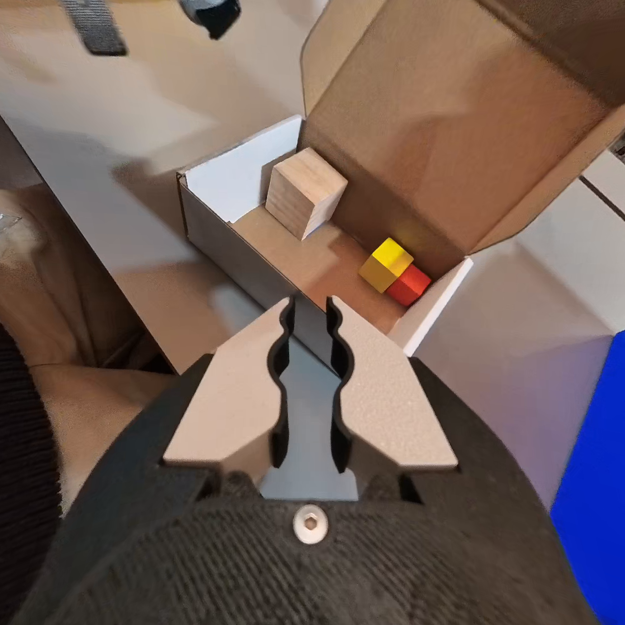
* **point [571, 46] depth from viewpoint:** 16.1 cm
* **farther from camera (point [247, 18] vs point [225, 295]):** Point [247, 18]
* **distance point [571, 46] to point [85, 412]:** 37.2 cm
